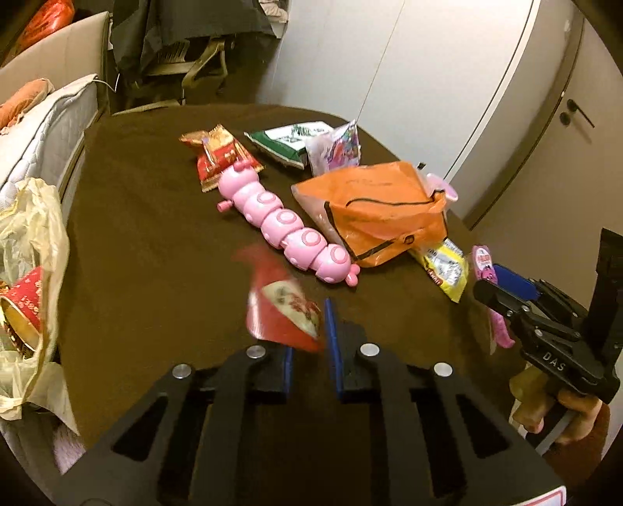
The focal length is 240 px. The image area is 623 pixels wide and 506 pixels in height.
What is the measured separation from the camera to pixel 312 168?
25.7 centimetres

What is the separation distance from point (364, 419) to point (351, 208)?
0.157 metres

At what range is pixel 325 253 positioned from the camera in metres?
0.174

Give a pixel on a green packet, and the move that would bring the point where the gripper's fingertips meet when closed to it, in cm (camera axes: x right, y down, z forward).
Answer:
(292, 142), offset (-1.9, -15.7, 12.6)

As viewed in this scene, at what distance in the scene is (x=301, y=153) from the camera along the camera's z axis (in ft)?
0.818

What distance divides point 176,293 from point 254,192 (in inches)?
3.93

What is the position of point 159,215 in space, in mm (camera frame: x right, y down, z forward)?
(-126, -28, 171)

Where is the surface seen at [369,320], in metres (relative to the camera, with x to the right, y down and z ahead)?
(0.047, 0.056, 0.175)

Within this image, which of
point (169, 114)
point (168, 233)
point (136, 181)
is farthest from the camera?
point (169, 114)

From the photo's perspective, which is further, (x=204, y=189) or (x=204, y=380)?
(x=204, y=189)

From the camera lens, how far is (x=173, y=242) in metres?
0.161

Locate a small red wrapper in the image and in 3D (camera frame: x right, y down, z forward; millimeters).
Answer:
[218, 155], at (-89, -91, 210)

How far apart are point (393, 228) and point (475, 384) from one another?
17.8 cm

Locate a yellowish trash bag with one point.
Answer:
[27,249]

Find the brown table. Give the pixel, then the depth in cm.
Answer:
(148, 233), 15.7 cm

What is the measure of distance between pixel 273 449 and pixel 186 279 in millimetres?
122

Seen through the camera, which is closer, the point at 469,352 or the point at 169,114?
the point at 469,352

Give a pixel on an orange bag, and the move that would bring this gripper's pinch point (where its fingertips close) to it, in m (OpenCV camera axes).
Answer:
[381, 210], offset (0.061, -0.067, 0.062)

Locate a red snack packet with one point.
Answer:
(282, 313)

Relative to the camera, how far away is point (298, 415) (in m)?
0.116

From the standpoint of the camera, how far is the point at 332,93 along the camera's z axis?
795mm

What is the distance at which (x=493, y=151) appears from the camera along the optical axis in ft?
1.867

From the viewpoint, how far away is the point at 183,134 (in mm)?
258
